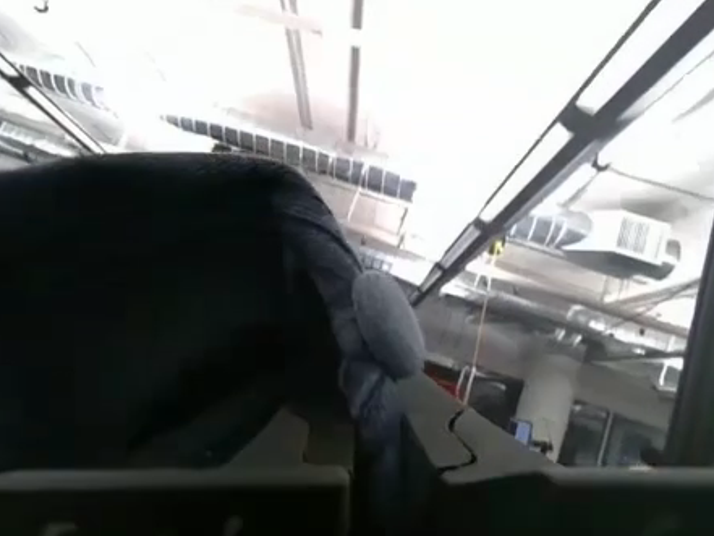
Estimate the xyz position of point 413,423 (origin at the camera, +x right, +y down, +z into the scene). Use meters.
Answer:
(0.008, 0.021, 0.071)

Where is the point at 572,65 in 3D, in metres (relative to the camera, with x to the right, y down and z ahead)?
(1.078, -1.021, 2.755)

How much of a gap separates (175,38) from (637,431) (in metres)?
4.874

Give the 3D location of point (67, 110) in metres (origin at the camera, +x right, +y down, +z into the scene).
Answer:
(-2.340, -1.271, 4.051)

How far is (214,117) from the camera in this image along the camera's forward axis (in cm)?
400.1

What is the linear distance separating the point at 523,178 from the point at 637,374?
10.951ft

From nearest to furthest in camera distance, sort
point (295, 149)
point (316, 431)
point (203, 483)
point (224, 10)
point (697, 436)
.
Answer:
point (203, 483)
point (316, 431)
point (697, 436)
point (224, 10)
point (295, 149)

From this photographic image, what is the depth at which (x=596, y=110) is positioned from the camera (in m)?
1.854

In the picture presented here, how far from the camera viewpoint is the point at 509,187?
2.710m

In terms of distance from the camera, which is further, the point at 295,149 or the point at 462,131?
the point at 295,149

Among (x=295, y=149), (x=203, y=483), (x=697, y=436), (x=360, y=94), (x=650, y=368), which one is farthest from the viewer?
(x=650, y=368)

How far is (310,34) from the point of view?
10.200ft

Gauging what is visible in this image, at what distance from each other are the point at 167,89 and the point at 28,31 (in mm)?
1013

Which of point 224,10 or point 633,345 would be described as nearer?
point 224,10

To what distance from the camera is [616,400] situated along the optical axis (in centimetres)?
487.6

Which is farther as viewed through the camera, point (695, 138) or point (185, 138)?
point (185, 138)

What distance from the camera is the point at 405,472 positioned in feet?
0.242

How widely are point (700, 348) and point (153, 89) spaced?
4109 millimetres

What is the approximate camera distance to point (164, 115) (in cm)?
405.9

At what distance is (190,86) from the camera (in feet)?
12.572

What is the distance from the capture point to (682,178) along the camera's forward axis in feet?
11.433

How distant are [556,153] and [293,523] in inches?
91.94

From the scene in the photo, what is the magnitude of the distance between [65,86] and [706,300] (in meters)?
4.399
